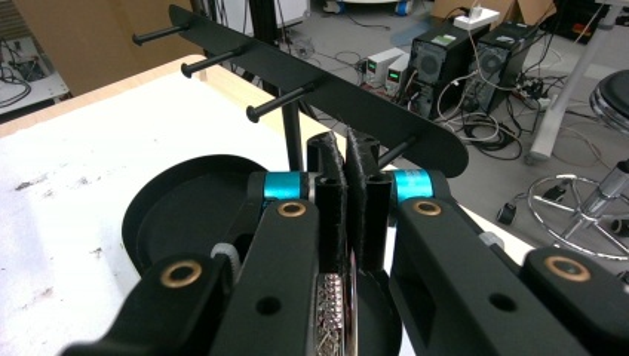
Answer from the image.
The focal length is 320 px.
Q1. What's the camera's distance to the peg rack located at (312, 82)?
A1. Looks like 0.177 m.

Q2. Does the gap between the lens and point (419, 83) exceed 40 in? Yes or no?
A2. yes

